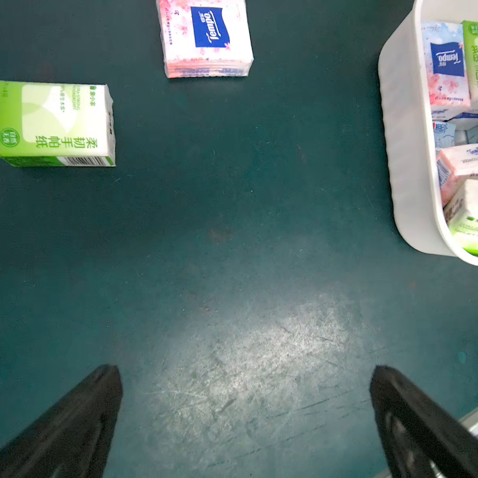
fingers to the loose green packet at x=53, y=124 forward along the tool axis: 5 inches
jaw tips to the pink packet at x=205, y=40 forward along the tool axis: 8 inches
lateral and vertical gripper move to the pink packet at x=205, y=40: left: 1 inch; up: 5 inches
shift to point the fingers at the loose green packet at x=53, y=124: left: 5 inches; up: 3 inches
